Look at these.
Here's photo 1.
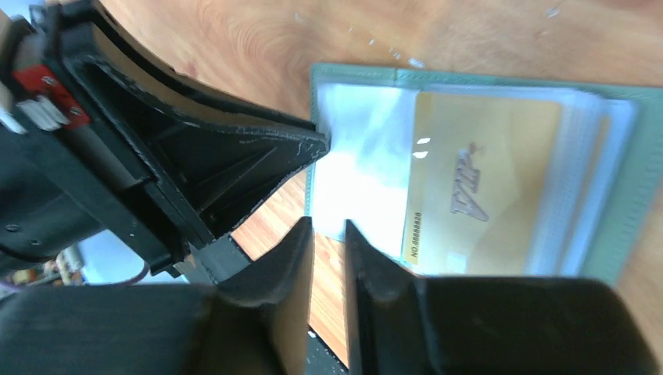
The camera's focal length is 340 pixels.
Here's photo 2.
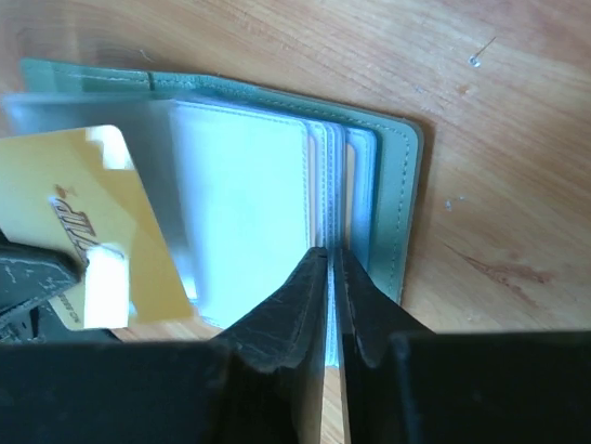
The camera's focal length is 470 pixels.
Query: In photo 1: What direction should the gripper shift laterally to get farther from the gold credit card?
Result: left
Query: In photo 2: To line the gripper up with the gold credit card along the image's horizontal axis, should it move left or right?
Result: left
